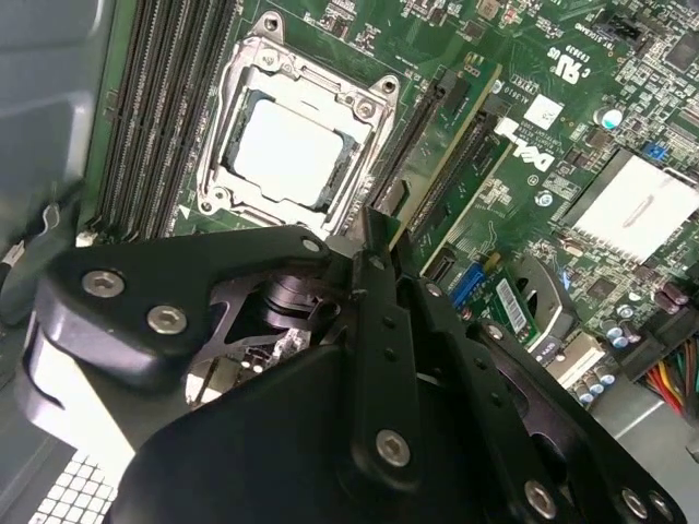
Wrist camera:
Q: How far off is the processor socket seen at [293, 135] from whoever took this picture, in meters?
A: The processor socket seen at [293, 135] sits about 0.20 meters away.
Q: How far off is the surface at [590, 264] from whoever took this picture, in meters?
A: The surface at [590, 264] sits about 0.23 meters away.
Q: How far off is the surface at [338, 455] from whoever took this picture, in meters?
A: The surface at [338, 455] sits about 0.06 meters away.
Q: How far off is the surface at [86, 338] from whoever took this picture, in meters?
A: The surface at [86, 338] sits about 0.07 meters away.
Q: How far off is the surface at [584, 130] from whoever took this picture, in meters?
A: The surface at [584, 130] sits about 0.20 meters away.
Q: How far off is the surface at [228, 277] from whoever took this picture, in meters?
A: The surface at [228, 277] sits about 0.09 meters away.
